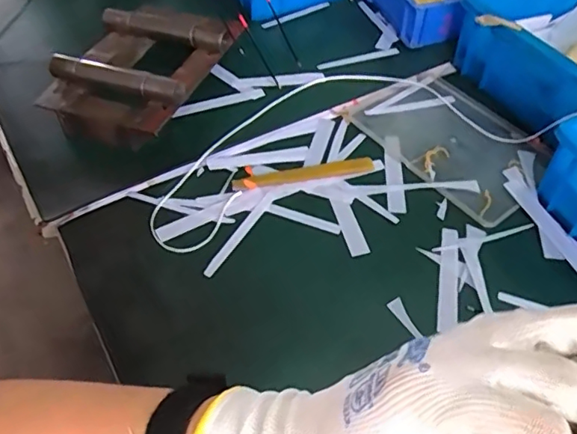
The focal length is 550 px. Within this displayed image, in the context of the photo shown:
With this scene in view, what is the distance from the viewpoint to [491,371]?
7.29 inches

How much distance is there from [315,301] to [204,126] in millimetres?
209

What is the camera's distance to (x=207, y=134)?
1.705 ft

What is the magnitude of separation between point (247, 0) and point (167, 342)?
17.35 inches

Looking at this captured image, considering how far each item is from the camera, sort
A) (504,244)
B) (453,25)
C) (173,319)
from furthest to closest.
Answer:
1. (453,25)
2. (504,244)
3. (173,319)

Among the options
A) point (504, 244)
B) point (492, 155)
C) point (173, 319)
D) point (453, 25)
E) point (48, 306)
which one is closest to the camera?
point (173, 319)

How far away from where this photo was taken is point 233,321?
42.1cm

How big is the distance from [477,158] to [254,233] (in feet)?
0.733

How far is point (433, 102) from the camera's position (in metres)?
0.567

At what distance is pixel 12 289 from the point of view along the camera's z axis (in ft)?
4.459

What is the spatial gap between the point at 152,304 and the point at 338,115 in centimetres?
26.6

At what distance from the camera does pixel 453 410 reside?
172mm

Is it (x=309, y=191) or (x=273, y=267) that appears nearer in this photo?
(x=273, y=267)

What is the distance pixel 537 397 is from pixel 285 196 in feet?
1.078

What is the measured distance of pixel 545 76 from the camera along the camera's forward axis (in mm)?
495

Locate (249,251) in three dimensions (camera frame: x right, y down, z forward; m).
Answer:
(-0.032, 0.028, 0.451)

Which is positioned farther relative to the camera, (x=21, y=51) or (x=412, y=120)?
(x=21, y=51)

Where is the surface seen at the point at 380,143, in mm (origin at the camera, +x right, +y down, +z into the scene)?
(89, -71, 528)

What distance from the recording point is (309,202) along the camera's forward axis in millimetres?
485

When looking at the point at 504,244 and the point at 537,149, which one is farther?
the point at 537,149

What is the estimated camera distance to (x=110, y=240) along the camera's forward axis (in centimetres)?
44.8

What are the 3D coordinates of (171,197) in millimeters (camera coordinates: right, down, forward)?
(-102, -17, 479)

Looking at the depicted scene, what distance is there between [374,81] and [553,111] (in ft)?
0.595
